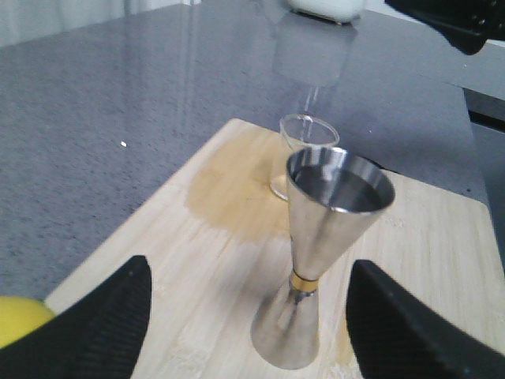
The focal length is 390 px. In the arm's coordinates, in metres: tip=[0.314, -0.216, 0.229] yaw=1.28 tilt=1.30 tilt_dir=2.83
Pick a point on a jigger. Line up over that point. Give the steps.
Jigger: pixel (339, 193)
Going straight down, the gripper lands: below the picture
Gap right in the picture ≈ 0.043 m
Gap up in the picture ≈ 0.068 m
Picture right, in the arm's axes = (cos(yaw), sin(yaw)) = (cos(1.28), sin(1.28)) = (0.287, 0.958)
Picture up, in the arm's axes = (-sin(yaw), cos(yaw)) = (-0.958, 0.287)
Move = gap right × picture right + gap up × picture up = 0.043 × (0.287, 0.958) + 0.068 × (-0.958, 0.287) = (-0.053, 0.061) m
New position = tip + move = (0.314, -0.216) + (-0.053, 0.061) = (0.261, -0.155) m
Distance to move = √((-0.053)² + 0.061²) = 0.081 m
Already lined up (within 0.02 m)? 0.081 ≥ 0.02, so no
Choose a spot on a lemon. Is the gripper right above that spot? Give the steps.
Lemon: pixel (21, 313)
Going straight down, the gripper lands: below the picture
Gap right in the picture ≈ -0.086 m
Gap up in the picture ≈ 0.020 m
Picture right, in the arm's axes = (cos(yaw), sin(yaw)) = (cos(1.28), sin(1.28)) = (0.287, 0.958)
Picture up, in the arm's axes = (-sin(yaw), cos(yaw)) = (-0.958, 0.287)
Move = gap right × picture right + gap up × picture up = -0.086 × (0.287, 0.958) + 0.020 × (-0.958, 0.287) = (-0.044, -0.077) m
New position = tip + move = (0.314, -0.216) + (-0.044, -0.077) = (0.270, -0.293) m
Distance to move = √((-0.044)² + (-0.077)²) = 0.089 m
Lined up (within 0.02 m)? 0.089 ≥ 0.02, so no
